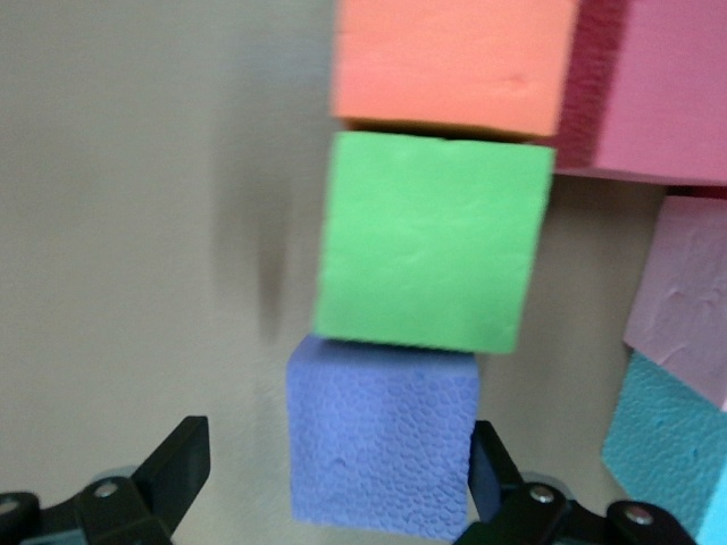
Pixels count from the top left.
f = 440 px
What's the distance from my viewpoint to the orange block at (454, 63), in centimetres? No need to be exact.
~11 centimetres.
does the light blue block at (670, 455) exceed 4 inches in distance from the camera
Yep.
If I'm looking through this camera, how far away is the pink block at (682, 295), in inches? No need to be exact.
~6 inches.
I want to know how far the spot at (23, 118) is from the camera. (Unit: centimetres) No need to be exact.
~17 centimetres.
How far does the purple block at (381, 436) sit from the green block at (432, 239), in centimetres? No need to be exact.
~6 centimetres.
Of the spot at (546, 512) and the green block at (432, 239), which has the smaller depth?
The spot at (546, 512).
